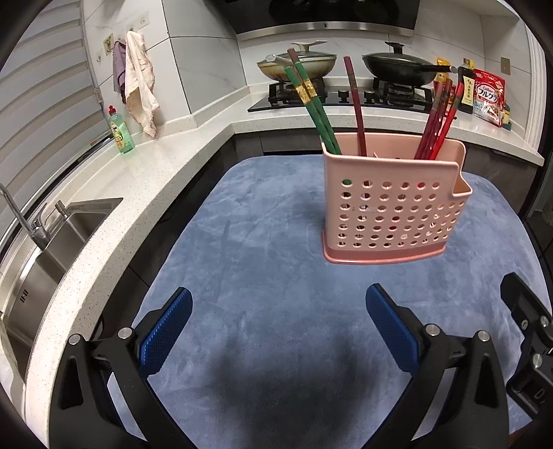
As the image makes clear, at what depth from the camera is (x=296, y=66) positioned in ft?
0.52

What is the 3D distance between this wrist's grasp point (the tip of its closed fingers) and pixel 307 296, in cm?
11.7

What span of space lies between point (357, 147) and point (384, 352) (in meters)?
0.22

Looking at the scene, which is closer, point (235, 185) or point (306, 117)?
point (235, 185)

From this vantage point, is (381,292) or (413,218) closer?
(381,292)

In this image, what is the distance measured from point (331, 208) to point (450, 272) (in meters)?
0.19

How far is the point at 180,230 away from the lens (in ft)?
1.39

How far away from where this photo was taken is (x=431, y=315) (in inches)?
7.11

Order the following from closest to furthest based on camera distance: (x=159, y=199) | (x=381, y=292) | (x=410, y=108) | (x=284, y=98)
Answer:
(x=381, y=292) < (x=159, y=199) < (x=410, y=108) < (x=284, y=98)

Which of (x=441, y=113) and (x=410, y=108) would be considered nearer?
(x=441, y=113)

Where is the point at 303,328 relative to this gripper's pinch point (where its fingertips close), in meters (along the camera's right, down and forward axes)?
(0.028, 0.076, 0.075)

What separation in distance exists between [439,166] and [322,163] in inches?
11.81

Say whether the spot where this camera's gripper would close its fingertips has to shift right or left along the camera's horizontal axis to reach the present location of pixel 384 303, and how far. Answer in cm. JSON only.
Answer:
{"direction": "right", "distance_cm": 5.2}

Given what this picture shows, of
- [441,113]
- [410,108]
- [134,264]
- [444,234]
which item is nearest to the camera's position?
[441,113]

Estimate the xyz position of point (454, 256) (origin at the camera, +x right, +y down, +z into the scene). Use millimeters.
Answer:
(254, 47, 223)

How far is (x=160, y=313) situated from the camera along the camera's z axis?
0.08m

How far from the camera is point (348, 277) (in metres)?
0.24

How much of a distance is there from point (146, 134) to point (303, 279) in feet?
2.65

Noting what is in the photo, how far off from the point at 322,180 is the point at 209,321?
308mm

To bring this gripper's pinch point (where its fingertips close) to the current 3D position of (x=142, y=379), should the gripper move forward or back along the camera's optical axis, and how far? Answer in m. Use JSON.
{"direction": "back", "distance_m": 0.088}

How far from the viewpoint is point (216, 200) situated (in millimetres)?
394

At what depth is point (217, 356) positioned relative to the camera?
7.53 inches

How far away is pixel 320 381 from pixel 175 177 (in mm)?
420

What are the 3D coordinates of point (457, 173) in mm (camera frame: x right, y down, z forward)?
(175, -50, 147)

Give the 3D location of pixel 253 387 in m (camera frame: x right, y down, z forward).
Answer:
(-0.023, 0.161, 0.163)

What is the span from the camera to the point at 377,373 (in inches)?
6.05

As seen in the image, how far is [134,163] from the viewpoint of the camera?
537 mm
